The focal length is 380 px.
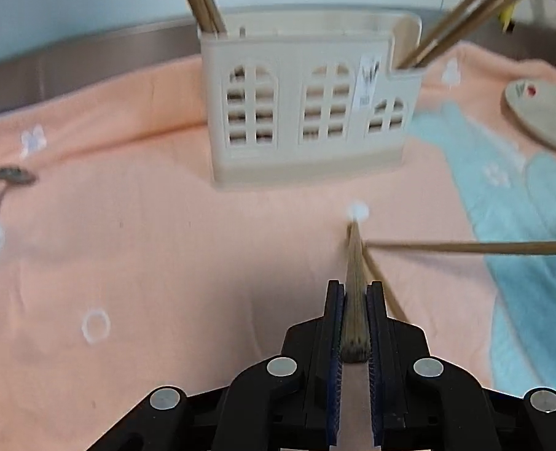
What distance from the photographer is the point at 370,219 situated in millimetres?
315

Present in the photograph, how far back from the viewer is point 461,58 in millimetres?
451

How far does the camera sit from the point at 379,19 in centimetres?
30.2

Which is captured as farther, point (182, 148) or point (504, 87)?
point (504, 87)

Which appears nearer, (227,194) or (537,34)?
(227,194)

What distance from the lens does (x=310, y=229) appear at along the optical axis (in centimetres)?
30.8

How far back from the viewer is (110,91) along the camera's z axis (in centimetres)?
36.2

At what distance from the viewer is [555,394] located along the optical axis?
0.185 ft

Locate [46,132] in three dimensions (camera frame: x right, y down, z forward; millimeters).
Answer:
(-271, -96, 365)

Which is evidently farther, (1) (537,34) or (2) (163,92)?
(1) (537,34)

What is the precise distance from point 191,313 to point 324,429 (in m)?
0.200

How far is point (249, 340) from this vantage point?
0.796 feet

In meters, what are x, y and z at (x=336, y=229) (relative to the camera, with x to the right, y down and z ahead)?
(0.048, 0.004, 0.308)

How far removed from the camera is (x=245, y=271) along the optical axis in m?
0.280

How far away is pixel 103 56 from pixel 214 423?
38.9cm

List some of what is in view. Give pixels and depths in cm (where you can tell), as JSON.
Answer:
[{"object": "long brown wooden chopstick", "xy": [354, 292]}, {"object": "cream holder", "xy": [313, 114], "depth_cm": 29.6}, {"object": "towel", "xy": [137, 243], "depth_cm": 29.6}]

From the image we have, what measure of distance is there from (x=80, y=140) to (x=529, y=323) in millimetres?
457

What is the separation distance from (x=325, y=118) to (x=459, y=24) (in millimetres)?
137
